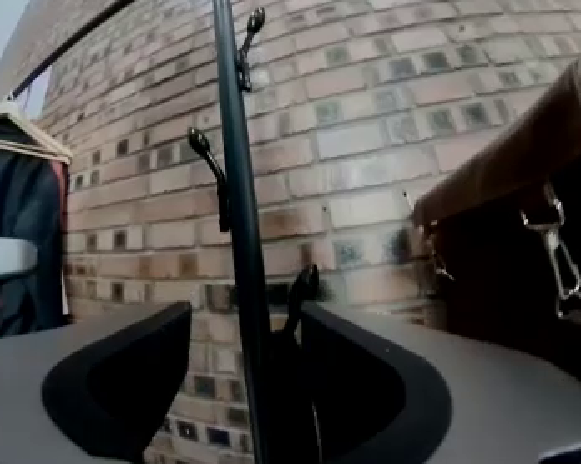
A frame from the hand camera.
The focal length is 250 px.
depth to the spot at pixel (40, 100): 669mm
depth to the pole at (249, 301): 200mm
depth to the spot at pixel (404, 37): 397mm
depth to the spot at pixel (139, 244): 504mm
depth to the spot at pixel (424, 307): 391mm
